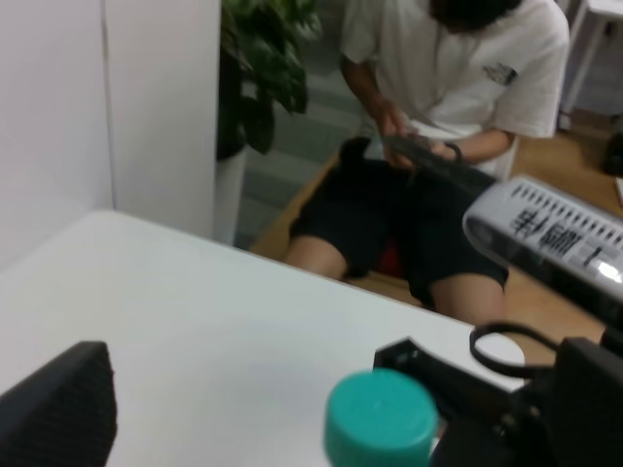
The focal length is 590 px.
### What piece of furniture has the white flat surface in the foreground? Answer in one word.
Table

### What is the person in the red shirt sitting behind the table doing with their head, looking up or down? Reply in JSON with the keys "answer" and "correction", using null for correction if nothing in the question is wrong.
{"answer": "looking down", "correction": "The person's shirt is white, not red."}

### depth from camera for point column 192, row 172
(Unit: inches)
39.6 inches from the camera.

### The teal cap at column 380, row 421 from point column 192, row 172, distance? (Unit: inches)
That's roughly 35.6 inches.

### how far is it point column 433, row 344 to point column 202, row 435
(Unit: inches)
The distance is about 10.6 inches.

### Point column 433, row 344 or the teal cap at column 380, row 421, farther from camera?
It's point column 433, row 344.

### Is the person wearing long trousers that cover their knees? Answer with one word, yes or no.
No

